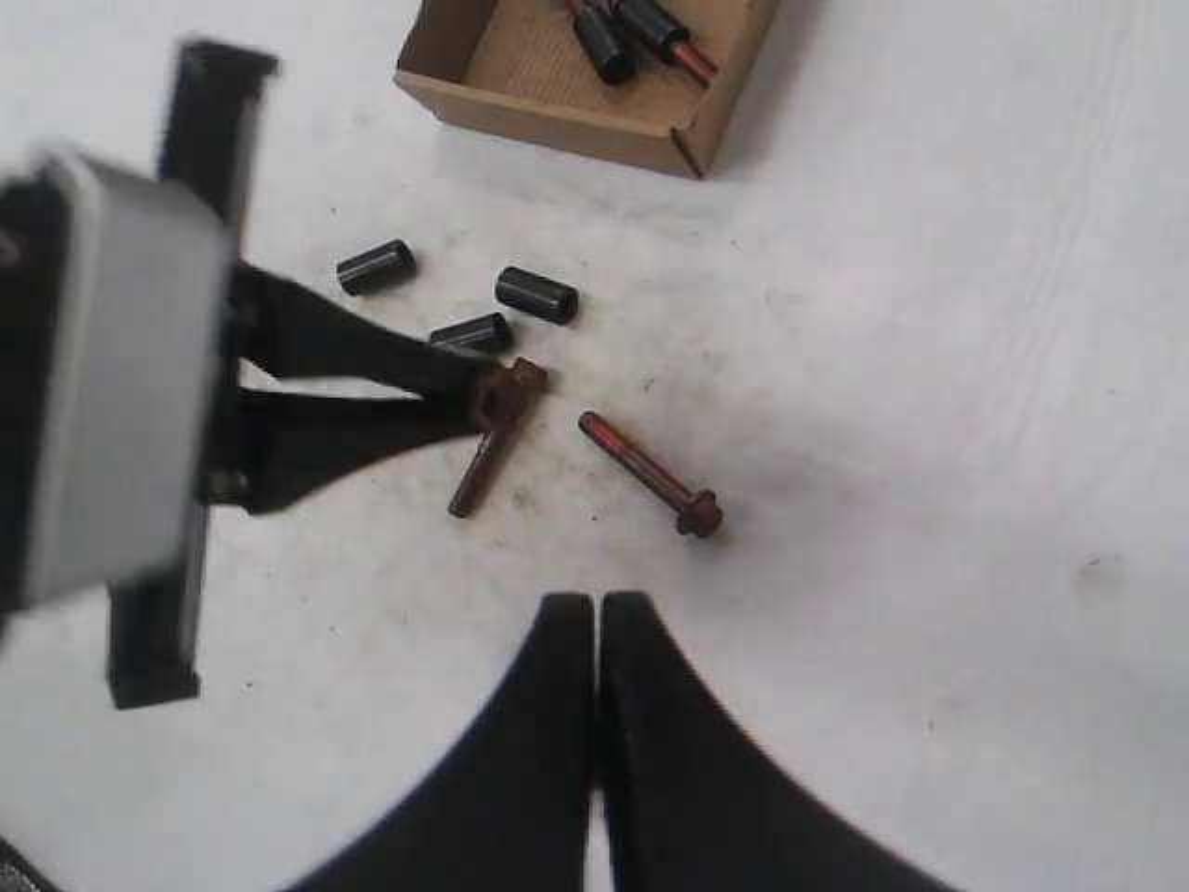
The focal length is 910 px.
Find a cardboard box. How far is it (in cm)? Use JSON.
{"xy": [560, 116], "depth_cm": 38.4}
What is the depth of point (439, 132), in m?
0.459
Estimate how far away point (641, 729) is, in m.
0.083
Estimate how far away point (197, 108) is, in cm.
20.4
